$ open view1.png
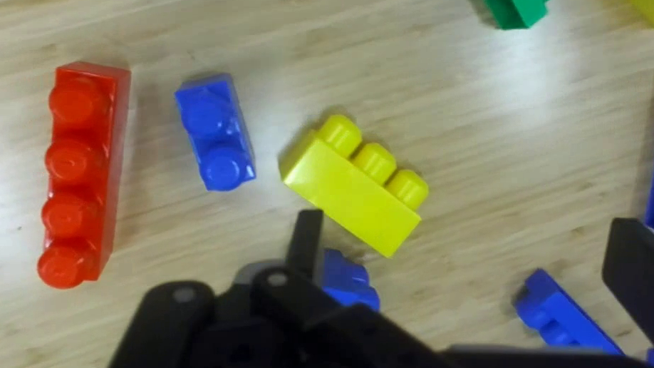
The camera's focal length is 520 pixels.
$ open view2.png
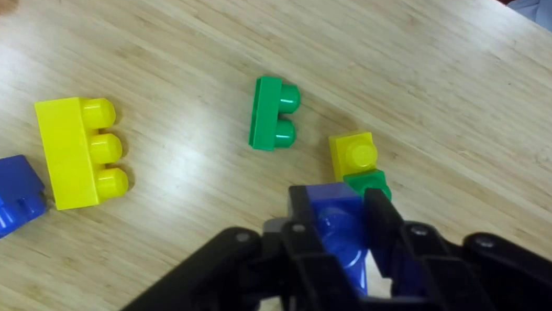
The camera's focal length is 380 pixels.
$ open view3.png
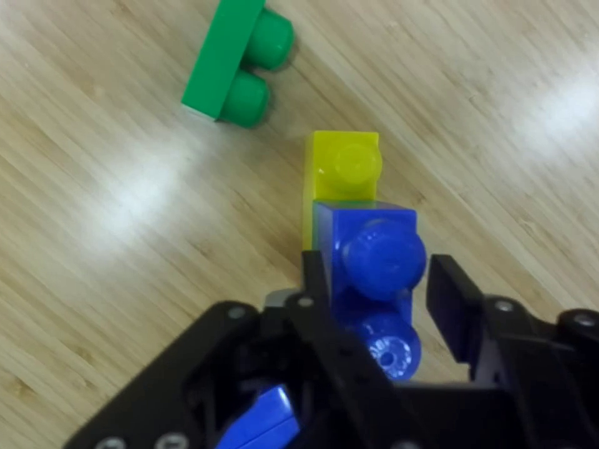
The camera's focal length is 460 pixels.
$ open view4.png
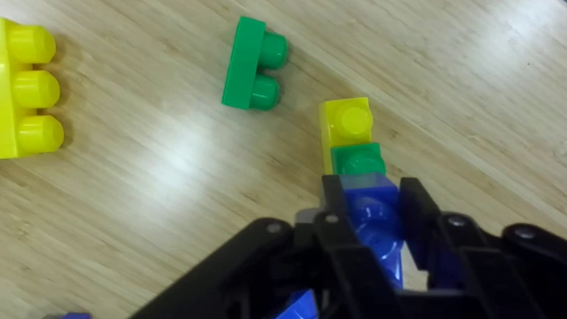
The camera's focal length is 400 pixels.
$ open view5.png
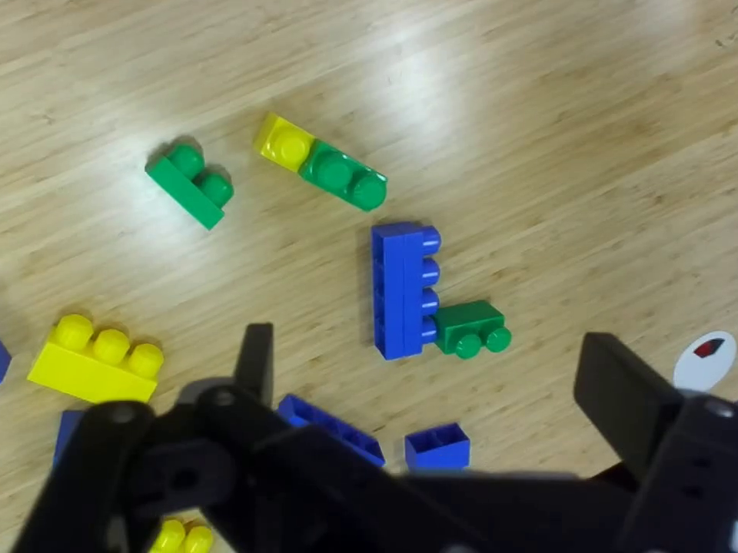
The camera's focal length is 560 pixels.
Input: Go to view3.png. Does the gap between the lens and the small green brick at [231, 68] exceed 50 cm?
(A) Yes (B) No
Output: B
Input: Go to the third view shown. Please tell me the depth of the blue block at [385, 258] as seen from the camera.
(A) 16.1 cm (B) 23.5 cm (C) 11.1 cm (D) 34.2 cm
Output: A
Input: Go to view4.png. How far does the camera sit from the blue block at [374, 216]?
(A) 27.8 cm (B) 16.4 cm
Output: B
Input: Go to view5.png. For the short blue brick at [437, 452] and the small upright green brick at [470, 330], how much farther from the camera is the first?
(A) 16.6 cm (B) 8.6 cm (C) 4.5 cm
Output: B
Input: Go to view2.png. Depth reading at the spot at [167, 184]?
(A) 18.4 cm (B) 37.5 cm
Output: B
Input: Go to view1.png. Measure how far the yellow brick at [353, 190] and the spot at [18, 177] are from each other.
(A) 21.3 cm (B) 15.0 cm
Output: A
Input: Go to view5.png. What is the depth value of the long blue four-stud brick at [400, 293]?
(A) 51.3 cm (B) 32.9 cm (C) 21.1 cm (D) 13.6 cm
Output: A
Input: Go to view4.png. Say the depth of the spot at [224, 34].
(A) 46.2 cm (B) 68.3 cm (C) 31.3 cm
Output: C
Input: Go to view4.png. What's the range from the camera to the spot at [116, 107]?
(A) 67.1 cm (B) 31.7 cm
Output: B
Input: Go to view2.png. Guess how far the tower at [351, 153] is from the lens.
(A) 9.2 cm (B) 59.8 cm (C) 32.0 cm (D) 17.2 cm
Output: C
